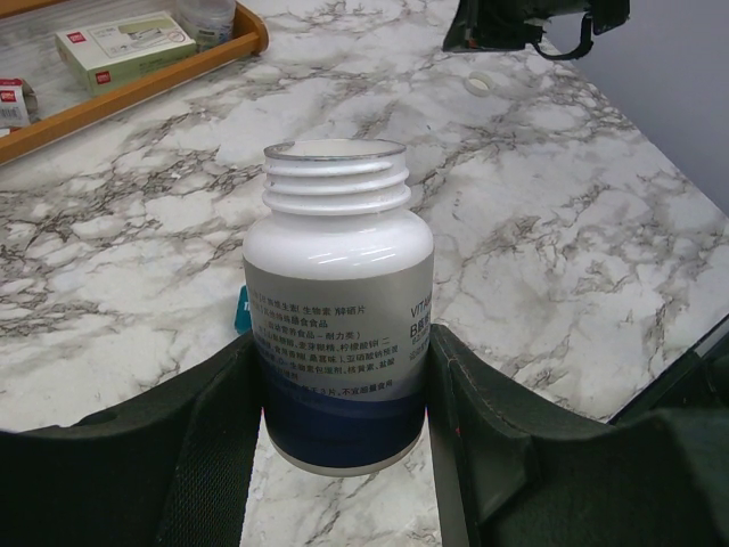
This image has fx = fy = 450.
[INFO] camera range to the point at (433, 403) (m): 0.127
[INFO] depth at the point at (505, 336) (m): 0.424
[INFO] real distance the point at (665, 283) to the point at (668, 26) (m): 0.386
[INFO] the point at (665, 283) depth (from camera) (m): 0.519
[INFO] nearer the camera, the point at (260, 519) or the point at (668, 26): point at (260, 519)
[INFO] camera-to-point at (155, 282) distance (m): 0.364
